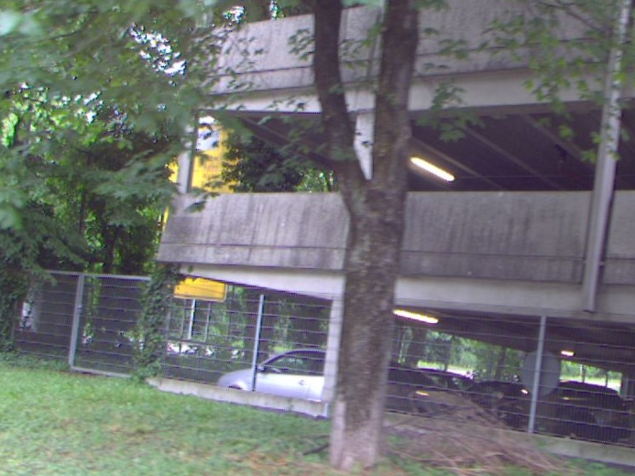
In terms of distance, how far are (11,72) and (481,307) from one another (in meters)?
8.13

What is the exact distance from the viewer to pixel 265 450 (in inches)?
356

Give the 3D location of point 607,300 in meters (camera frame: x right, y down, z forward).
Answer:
(3.77, 0.77, 11.47)

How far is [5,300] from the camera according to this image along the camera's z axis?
1903 cm

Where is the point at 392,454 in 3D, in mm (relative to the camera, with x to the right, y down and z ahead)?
(720, 2007, 8553)

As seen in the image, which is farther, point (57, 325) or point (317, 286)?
point (57, 325)

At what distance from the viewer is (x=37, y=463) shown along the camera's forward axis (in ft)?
26.1

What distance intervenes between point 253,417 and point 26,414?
3106 mm

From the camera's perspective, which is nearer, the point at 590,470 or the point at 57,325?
the point at 590,470

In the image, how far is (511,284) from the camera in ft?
40.7

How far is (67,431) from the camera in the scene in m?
9.69

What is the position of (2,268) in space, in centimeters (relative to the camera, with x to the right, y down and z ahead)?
(-626, 65, 1906)

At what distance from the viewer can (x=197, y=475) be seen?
7.55m

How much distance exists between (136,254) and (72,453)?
16.4 metres

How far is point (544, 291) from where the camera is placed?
12.1 meters

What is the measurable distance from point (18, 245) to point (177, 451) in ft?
37.7

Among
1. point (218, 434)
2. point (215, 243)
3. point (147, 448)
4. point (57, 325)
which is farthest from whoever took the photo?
point (57, 325)

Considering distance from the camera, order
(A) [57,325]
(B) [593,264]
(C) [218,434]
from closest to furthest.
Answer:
(C) [218,434] < (B) [593,264] < (A) [57,325]

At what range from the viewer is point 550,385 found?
38.5 feet

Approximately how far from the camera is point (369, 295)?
8.02 metres

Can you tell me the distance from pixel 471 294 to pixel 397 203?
16.3ft

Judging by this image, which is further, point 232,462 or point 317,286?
point 317,286

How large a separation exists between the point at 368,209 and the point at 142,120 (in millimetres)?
2646
